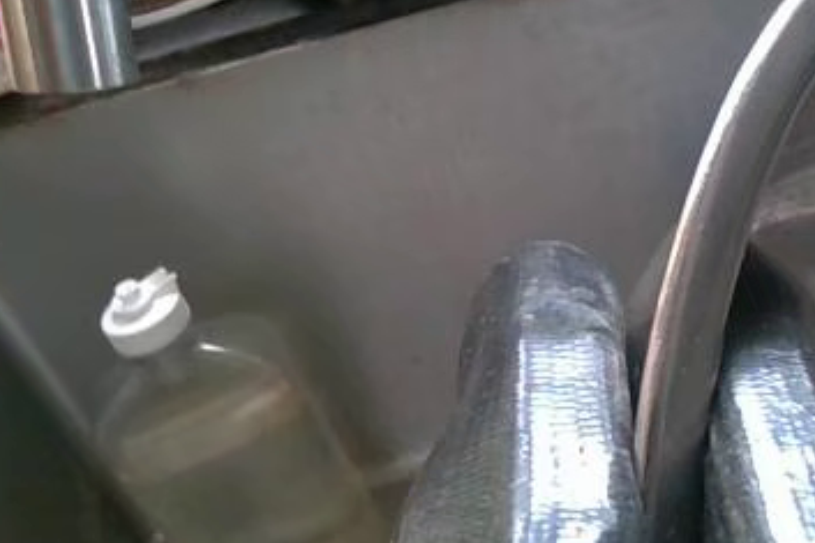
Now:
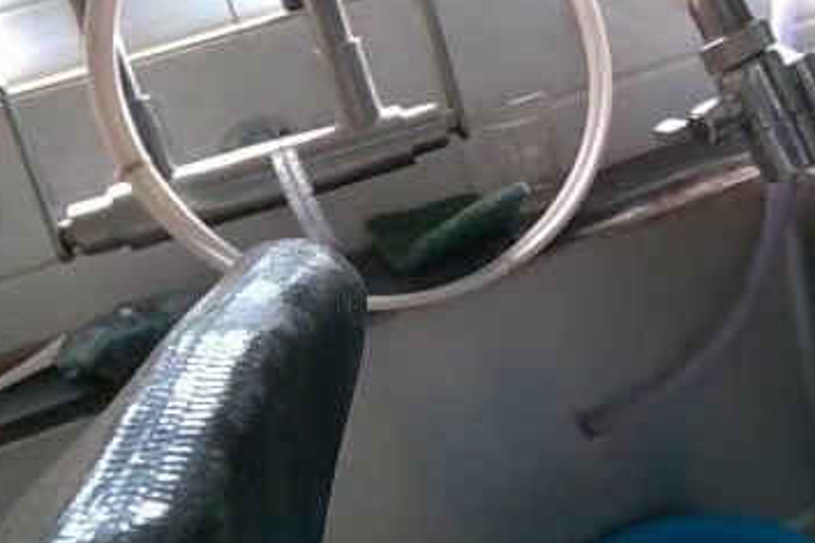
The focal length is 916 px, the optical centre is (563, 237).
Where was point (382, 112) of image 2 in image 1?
out of view
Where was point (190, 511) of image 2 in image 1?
on the gripper
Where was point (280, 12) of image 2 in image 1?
out of view
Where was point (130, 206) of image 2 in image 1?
out of view
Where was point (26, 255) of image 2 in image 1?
out of view
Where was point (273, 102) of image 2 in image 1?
out of view
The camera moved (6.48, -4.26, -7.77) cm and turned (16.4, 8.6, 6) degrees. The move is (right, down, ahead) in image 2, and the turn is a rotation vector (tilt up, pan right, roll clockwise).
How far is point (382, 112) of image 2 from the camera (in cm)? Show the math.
In image 1: out of view, so can't triangulate
Depth ≈ 42.1 cm
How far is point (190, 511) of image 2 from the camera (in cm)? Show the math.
In image 1: it moves with the camera, so can't triangulate
Depth ≈ 5.8 cm
